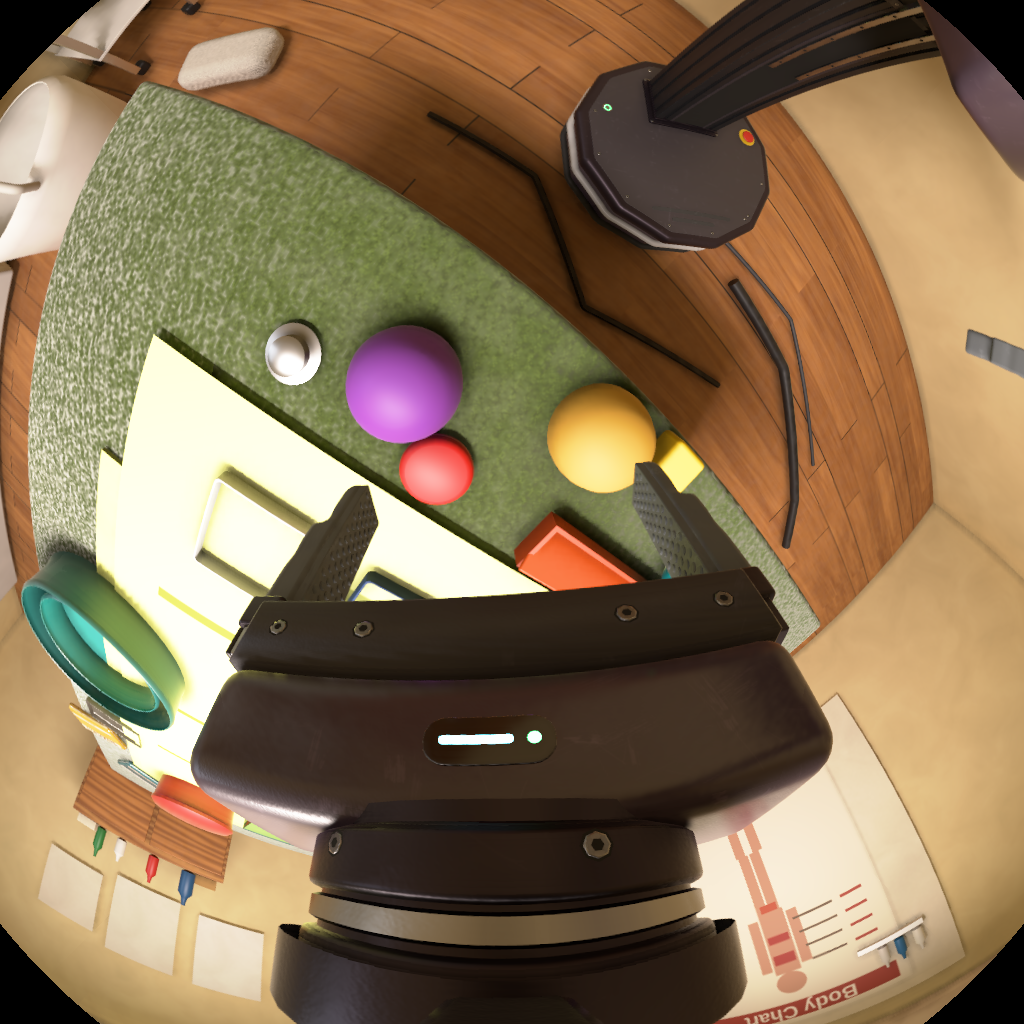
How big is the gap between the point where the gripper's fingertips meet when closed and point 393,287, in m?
0.230

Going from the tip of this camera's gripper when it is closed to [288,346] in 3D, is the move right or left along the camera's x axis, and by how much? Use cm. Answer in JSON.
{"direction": "left", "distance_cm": 18.0}

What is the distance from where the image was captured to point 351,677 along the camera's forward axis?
63mm

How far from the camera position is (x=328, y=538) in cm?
12.5

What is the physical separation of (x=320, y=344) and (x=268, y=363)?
0.054 meters

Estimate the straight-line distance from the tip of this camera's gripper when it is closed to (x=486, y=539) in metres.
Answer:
0.253

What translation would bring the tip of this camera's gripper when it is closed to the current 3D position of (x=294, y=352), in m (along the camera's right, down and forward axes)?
(-0.175, -0.123, 0.110)

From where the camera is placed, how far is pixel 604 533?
0.425 meters

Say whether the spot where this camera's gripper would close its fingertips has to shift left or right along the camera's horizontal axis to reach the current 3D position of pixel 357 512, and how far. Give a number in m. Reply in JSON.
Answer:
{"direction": "left", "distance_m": 0.056}

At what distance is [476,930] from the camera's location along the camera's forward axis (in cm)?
2.3

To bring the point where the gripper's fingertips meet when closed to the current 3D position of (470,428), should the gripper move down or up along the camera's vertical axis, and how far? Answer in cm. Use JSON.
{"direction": "up", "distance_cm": 6.8}

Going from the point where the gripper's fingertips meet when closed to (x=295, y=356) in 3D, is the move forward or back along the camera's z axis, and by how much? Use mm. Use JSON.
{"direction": "forward", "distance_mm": 112}

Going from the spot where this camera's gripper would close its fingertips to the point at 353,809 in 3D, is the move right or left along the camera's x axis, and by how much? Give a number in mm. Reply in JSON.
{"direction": "left", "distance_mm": 18}

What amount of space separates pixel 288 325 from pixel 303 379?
0.051 m

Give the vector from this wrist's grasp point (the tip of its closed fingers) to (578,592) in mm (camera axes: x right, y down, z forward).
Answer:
(17, 24, -87)

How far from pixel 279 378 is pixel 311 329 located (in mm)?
54

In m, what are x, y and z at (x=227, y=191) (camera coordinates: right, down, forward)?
(-0.252, -0.284, 0.202)

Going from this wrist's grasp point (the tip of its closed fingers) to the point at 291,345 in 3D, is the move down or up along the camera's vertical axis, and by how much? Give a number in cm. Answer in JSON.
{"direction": "up", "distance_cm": 12.9}

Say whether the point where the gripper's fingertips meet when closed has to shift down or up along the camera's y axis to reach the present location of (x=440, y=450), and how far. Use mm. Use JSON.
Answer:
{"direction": "up", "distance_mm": 46}

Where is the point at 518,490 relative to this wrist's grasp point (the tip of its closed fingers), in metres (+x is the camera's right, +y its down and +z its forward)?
(0.011, -0.013, 0.224)
